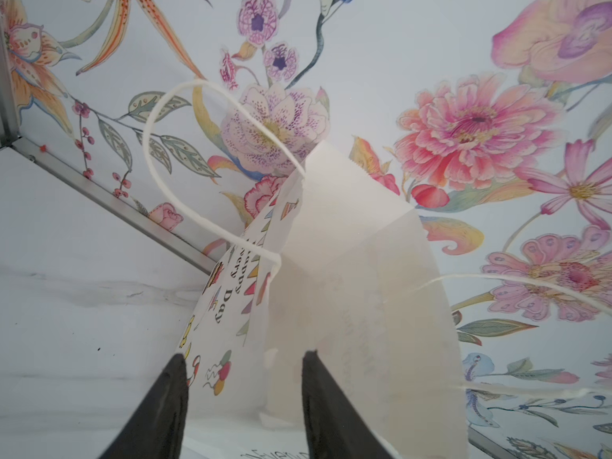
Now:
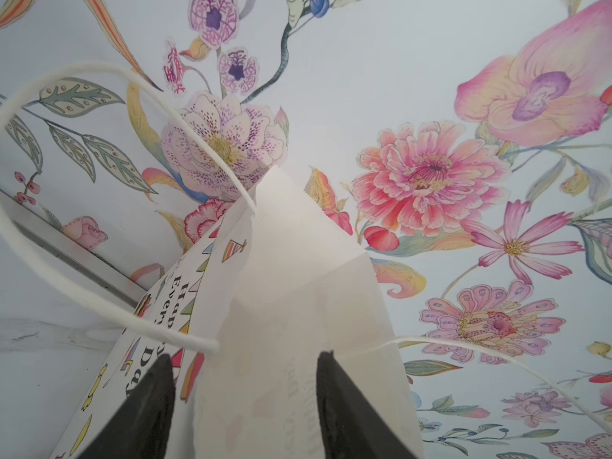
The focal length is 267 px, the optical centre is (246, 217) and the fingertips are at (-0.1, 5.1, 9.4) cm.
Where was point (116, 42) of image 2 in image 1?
[182, 57]
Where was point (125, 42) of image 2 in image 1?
[189, 56]
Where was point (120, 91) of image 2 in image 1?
[187, 95]
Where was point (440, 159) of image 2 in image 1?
[483, 110]
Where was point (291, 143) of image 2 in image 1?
[333, 117]
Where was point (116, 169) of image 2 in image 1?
[187, 160]
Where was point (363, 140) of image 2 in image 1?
[401, 104]
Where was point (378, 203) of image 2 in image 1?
[422, 162]
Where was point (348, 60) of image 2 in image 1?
[379, 34]
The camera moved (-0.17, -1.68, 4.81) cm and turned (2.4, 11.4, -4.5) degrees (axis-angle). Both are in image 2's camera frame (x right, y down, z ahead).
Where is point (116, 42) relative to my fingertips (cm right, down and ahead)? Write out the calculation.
In image 1: (182, 57)
Lens distortion: small
Without the rotation = (182, 57) rotated by (-2.4, -11.4, 4.5) degrees = (138, 55)
Parallax in x = 138 − 116 = 22 px
Pixels from centre = 138 − 246 = -108 px
Depth = (focal length × move right − pixels from centre × move ahead) ÷ parallax = (267 × (-0.17) − (-108) × 4.81) ÷ 22 = (-45.39 − (-519.48)) ÷ 22 = 474.09 ÷ 22 = 21.5 cm
Right of the camera ≈ -10.5 cm
Down from the camera ≈ -13.2 cm
Offset = (right, down, depth) − fingertips = (-10.5, -13.2, 21.5) − (-0.1, 5.1, 9.4) = (-10.4, -18.3, 12.1) cm
Would the fingertips close on that exact spot? no
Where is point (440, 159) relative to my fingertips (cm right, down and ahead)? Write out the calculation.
In image 1: (483, 110)
Lens distortion: small
Without the rotation = (483, 110) rotated by (-2.4, -11.4, 4.5) degrees = (405, 150)
Parallax in x = 405 − 440 = -35 px
Pixels from centre = 405 − 246 = 159 px
Depth = (focal length × move right − pixels from centre × move ahead) ÷ parallax = (267 × (-0.17) − 159 × 4.81) ÷ (-35) = (-45.39 − 764.79) ÷ (-35) = -810.18 ÷ (-35) = 23.1 cm
Right of the camera ≈ 16.8 cm
Down from the camera ≈ -4.7 cm
Offset = (right, down, depth) − fingertips = (16.8, -4.7, 23.1) − (-0.1, 5.1, 9.4) = (16.9, -9.8, 13.7) cm
Would the fingertips close on that exact spot? no
